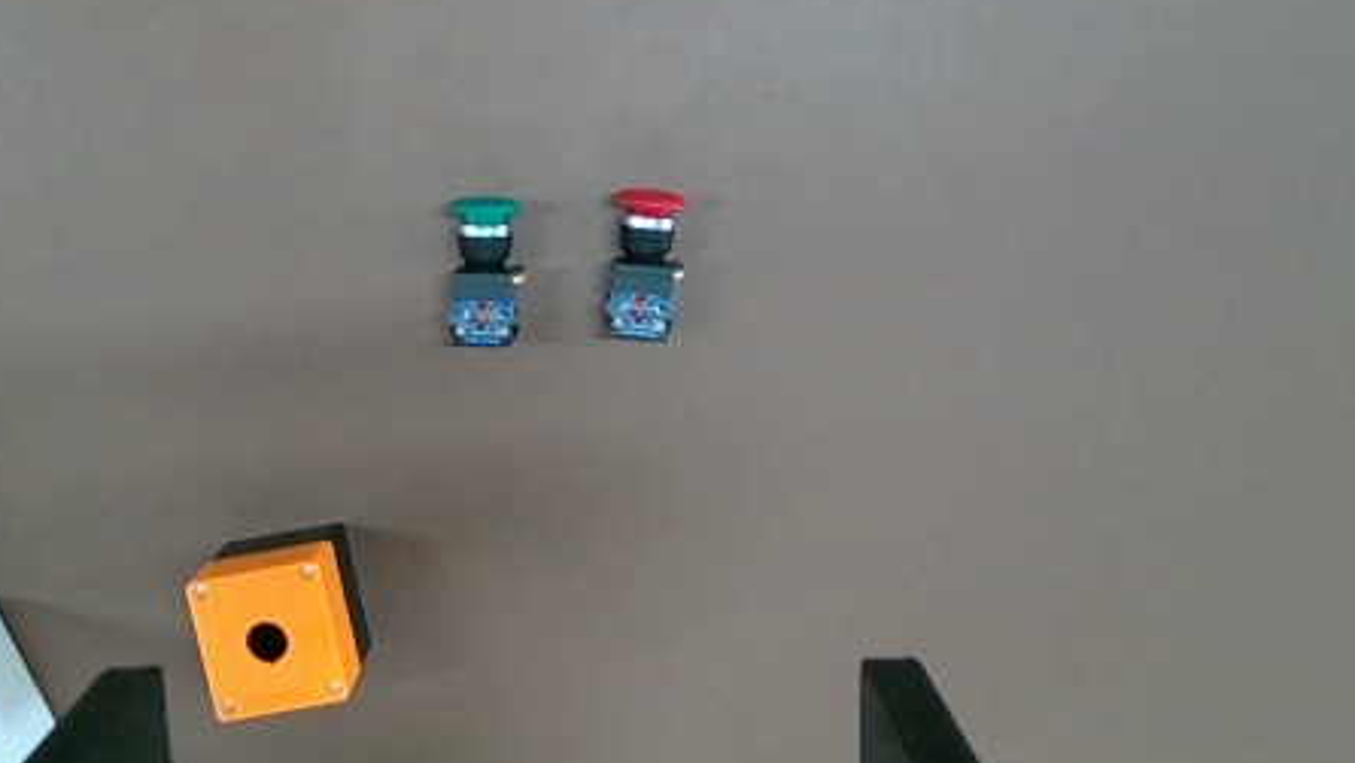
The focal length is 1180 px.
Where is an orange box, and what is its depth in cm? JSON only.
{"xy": [277, 606], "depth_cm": 61.4}
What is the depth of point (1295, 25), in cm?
63.5
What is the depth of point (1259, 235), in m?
0.647
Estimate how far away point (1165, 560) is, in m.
0.667
